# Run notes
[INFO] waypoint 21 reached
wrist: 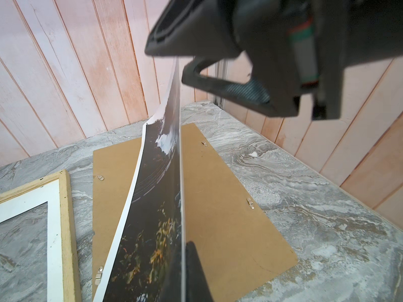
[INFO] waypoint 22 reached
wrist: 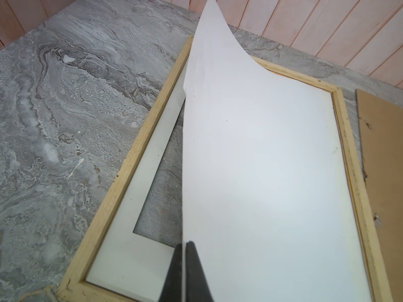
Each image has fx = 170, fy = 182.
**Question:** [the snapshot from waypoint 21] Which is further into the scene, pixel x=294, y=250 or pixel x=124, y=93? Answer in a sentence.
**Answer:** Between pixel x=294, y=250 and pixel x=124, y=93, the greater distance from the camera belongs to pixel x=124, y=93.

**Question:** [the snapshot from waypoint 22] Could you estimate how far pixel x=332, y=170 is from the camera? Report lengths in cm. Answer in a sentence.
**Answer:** In camera coordinates, pixel x=332, y=170 has a depth of 28.2 centimeters.

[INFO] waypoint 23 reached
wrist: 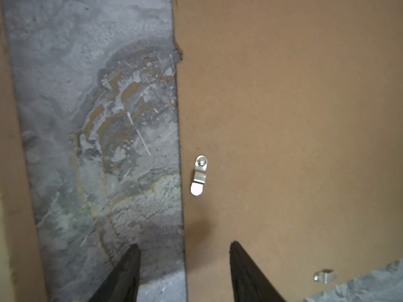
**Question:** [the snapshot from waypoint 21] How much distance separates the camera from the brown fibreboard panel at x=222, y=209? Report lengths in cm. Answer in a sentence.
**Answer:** The depth of the brown fibreboard panel at x=222, y=209 is 32.7 centimeters.

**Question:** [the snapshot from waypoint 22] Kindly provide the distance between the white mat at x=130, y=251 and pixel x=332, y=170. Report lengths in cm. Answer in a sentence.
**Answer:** The straight-line distance between the white mat at x=130, y=251 and pixel x=332, y=170 is 30.5 centimeters.

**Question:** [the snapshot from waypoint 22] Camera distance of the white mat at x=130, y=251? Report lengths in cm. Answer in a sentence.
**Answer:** The camera sees the white mat at x=130, y=251 at a depth of 17.6 centimeters.

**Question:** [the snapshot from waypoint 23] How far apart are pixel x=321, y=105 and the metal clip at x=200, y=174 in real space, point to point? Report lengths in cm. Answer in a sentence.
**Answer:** In the real scene, pixel x=321, y=105 and the metal clip at x=200, y=174 are separated by 12.1 centimeters, point to point.

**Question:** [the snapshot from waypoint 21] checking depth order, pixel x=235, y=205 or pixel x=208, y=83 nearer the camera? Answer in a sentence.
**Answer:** The nearer to the camera, of pixel x=235, y=205 and pixel x=208, y=83, is pixel x=208, y=83.

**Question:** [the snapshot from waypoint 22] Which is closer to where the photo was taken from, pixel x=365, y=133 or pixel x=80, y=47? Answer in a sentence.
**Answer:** Between pixel x=365, y=133 and pixel x=80, y=47, the one that comes first in depth is pixel x=80, y=47.

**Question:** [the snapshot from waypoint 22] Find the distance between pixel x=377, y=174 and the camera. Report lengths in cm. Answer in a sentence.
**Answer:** Pixel x=377, y=174 has a depth from the camera of 31.8 centimeters.

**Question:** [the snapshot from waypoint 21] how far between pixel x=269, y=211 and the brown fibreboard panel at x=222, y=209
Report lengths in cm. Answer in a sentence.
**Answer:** Pixel x=269, y=211 and the brown fibreboard panel at x=222, y=209 sit about 8.8 centimeters from each other.

